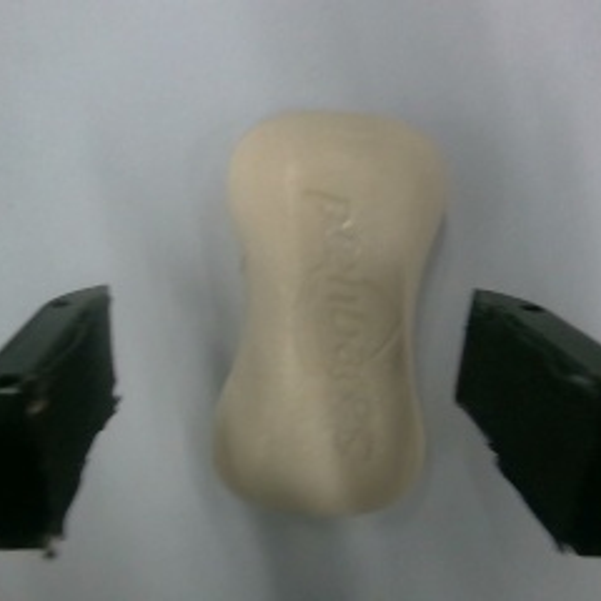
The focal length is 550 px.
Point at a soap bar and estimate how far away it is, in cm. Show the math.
Position in the image: (334, 321)
Edges: (317, 514), (341, 114)
Size in the image = sqrt((341 - 317)^2 + (514 - 114)^2) = 401 px
Real size ≈ 9.1 cm
Depth = focal length * real size / size in the image = 550 * 9.1 / 401 = 12.5 cm
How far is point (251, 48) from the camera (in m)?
0.14
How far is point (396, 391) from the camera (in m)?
0.12
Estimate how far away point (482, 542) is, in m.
0.15
